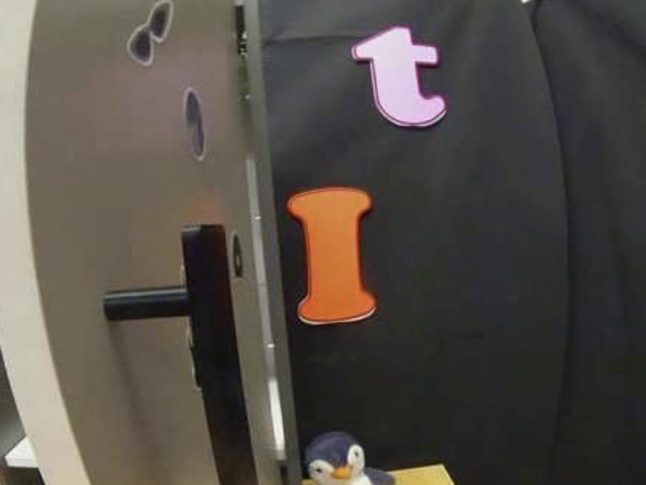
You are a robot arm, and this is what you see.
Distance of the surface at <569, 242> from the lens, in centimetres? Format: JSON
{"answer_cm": 98.8}

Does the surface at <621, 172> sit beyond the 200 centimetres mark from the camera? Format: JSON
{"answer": false}

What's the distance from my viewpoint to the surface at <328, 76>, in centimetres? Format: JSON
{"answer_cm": 99.3}

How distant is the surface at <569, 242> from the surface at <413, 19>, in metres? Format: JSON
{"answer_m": 0.676}

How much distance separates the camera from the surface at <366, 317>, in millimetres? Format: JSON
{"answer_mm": 982}

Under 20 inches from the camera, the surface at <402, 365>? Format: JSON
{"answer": false}

